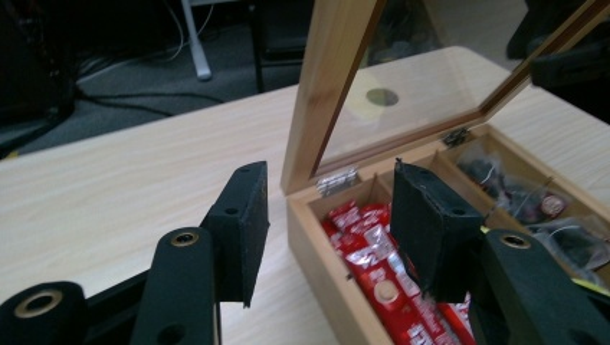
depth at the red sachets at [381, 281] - 20.6 cm
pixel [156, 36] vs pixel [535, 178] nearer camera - pixel [535, 178]
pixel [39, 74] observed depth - 127.0 cm
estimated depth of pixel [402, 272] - 21.6 cm
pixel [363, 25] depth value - 13.8 cm
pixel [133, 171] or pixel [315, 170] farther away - pixel [133, 171]
